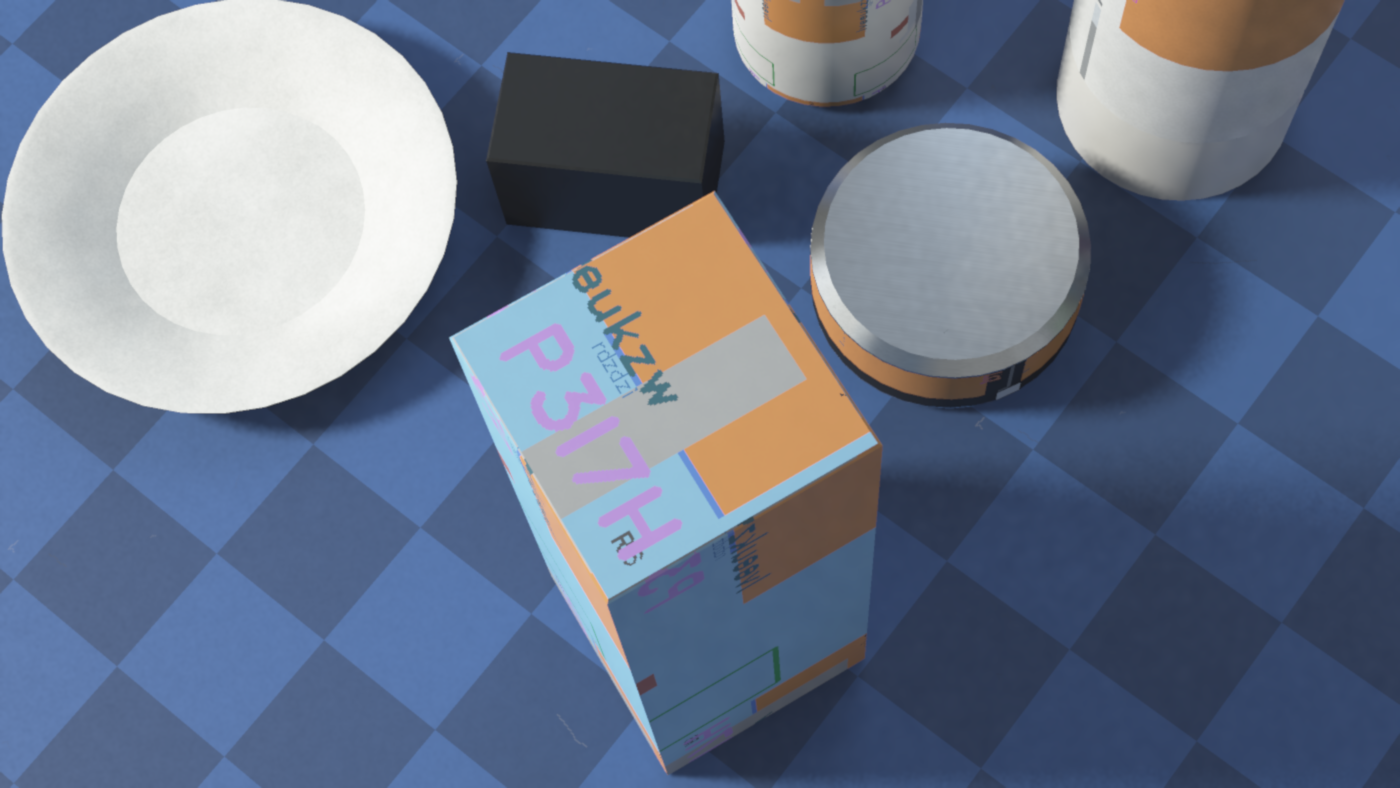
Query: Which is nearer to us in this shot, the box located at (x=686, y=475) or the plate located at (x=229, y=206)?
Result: the box
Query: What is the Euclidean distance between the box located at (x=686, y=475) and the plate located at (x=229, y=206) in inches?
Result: 11.7 inches
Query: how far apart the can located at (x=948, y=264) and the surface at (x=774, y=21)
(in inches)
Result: 3.6 inches
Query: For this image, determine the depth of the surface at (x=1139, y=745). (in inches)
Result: 24.7 inches
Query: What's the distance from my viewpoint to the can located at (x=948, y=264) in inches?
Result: 25.4 inches
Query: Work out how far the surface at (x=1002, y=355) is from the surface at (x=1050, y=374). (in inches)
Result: 1.5 inches
